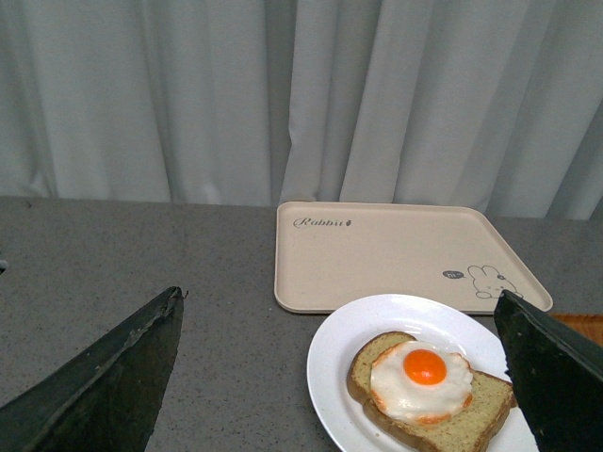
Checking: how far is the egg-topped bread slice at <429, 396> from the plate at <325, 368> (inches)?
3.9 inches.
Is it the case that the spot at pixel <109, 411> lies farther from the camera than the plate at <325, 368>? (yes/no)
No.
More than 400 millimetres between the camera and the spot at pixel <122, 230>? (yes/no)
Yes.
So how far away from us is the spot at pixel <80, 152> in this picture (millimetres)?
634 millimetres.
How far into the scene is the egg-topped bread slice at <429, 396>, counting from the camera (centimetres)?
33.4 centimetres.
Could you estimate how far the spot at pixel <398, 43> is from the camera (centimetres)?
53.0 centimetres.
